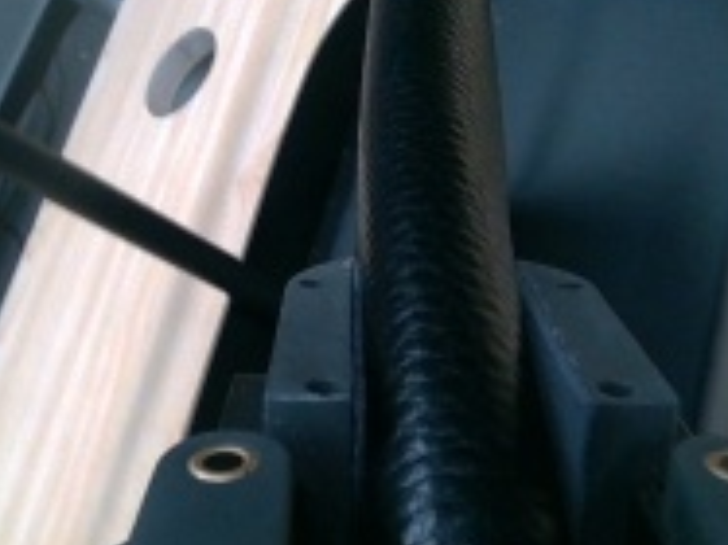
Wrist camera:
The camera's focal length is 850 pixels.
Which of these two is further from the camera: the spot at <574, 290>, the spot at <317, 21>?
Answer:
The spot at <317, 21>
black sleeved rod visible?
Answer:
Yes
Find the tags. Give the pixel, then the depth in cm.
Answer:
Tags not found
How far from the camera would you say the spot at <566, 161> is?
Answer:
Approx. 25.3 centimeters
